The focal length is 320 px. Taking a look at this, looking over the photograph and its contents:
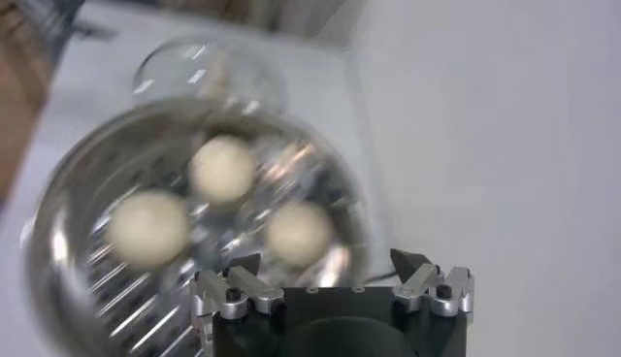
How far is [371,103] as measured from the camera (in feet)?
2.292

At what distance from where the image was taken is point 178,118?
14.46 inches

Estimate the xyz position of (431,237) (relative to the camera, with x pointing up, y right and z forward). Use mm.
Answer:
(-81, 183, 493)

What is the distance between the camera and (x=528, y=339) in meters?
0.338

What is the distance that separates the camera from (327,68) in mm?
770

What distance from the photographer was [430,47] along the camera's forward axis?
0.517 metres

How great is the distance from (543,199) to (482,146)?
0.104 meters

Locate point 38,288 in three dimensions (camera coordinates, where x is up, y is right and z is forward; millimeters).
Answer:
(-76, -202, 233)

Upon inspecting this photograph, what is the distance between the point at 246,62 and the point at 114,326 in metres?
0.566

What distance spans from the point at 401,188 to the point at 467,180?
15.3 cm

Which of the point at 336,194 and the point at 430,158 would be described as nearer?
the point at 336,194

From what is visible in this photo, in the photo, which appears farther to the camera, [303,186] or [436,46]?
[436,46]

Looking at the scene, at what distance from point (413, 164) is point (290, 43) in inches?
17.49

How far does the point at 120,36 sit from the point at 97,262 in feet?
1.755

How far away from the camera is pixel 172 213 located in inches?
12.64

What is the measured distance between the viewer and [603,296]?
10.96 inches

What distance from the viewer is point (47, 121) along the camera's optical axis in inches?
20.44

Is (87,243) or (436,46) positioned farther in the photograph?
(436,46)

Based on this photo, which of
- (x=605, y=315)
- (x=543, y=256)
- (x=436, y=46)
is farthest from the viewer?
(x=436, y=46)

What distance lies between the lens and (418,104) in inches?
21.17

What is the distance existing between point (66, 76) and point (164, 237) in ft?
1.530

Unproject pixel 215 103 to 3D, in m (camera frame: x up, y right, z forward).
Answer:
(0.093, -0.112, 0.367)

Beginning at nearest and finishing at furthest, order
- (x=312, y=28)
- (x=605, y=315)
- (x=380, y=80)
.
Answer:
1. (x=605, y=315)
2. (x=380, y=80)
3. (x=312, y=28)
